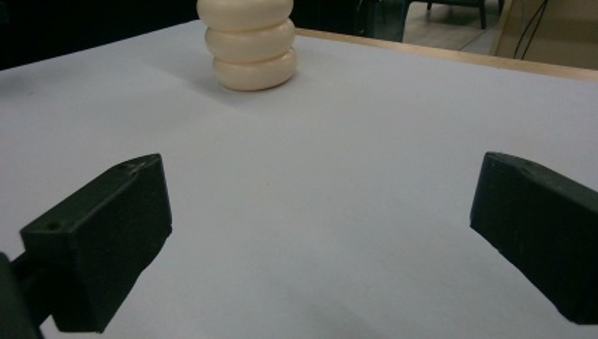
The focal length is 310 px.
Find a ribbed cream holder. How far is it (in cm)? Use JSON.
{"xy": [250, 31], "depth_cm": 31.3}
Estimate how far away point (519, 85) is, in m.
0.31
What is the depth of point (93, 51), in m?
0.55
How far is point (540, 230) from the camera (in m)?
0.07
